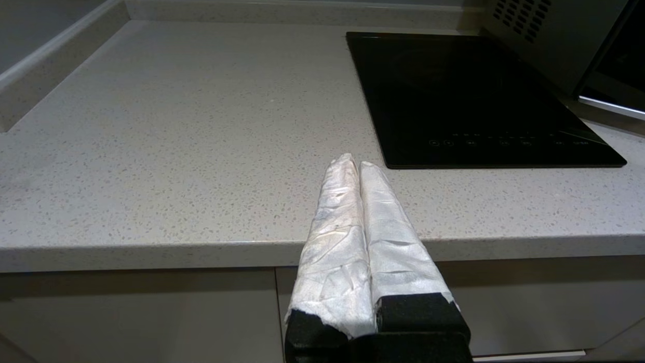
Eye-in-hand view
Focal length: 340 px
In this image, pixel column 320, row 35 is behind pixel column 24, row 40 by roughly 0.228 metres.
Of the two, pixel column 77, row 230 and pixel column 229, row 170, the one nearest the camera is pixel column 77, row 230.
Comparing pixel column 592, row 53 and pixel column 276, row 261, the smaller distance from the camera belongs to pixel column 276, row 261.
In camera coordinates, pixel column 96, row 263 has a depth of 0.318 metres.
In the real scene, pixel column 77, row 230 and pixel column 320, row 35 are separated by 0.565 metres, point to point.
